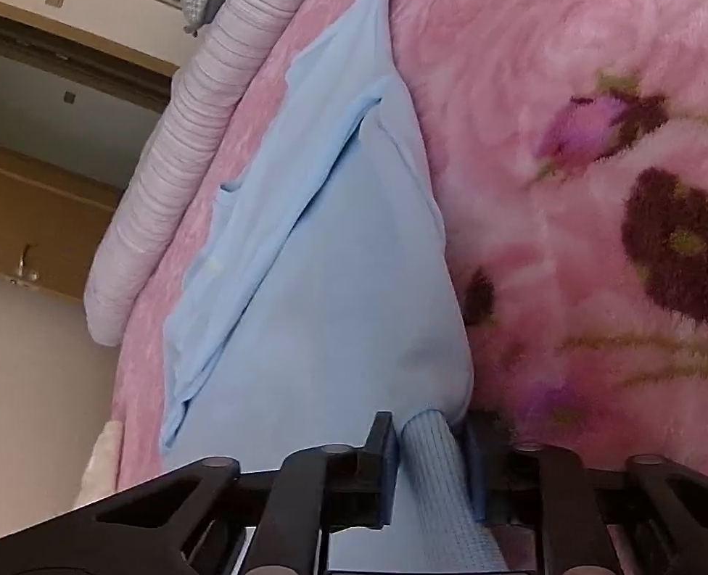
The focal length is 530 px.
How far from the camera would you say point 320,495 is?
0.266 feet

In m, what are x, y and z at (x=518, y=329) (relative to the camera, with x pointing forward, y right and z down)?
(0.154, 0.048, 0.012)

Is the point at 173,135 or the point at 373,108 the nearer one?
the point at 373,108

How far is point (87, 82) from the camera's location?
3.15 m

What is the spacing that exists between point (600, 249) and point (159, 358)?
2.630ft

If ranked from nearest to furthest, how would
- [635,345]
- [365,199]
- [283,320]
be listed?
[635,345] < [365,199] < [283,320]

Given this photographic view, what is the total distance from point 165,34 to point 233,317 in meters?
2.09

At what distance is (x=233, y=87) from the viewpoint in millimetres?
805

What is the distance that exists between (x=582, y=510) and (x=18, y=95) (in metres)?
4.07

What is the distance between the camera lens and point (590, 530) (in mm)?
64

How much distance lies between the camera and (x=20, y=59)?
2.91m

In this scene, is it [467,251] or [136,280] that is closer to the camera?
[467,251]

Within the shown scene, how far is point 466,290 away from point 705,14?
0.390 ft

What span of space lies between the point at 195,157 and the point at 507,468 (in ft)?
2.93

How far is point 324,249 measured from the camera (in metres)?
0.28

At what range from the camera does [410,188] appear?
21.8 cm

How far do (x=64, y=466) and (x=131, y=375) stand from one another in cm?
101.2

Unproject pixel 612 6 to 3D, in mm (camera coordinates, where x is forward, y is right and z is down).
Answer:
(158, 89, -102)

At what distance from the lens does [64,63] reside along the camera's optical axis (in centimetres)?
306.8

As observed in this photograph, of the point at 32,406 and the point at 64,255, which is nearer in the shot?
the point at 32,406

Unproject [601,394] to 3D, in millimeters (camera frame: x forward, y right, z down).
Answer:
(119, 59, 26)

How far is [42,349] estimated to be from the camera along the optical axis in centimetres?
191.6

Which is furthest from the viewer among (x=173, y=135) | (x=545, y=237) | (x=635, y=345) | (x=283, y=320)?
(x=173, y=135)
